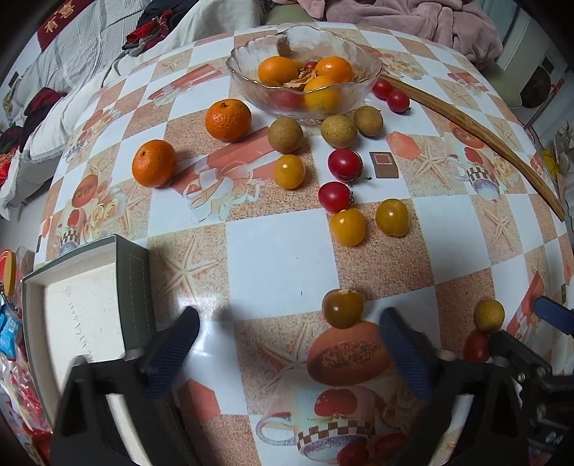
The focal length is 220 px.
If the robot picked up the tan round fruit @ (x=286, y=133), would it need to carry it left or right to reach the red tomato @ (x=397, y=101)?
right

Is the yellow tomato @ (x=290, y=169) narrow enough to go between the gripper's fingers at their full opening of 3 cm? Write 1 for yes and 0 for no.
1

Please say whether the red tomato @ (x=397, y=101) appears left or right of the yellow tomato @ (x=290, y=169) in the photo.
right

